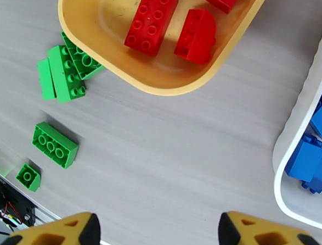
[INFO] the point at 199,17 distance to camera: 8 inches.
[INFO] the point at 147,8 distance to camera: 8 inches.
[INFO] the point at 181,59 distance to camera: 9 inches.
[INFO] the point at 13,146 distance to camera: 13 inches.
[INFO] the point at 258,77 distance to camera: 9 inches.
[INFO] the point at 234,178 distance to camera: 10 inches.
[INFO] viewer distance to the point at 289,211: 7 inches.
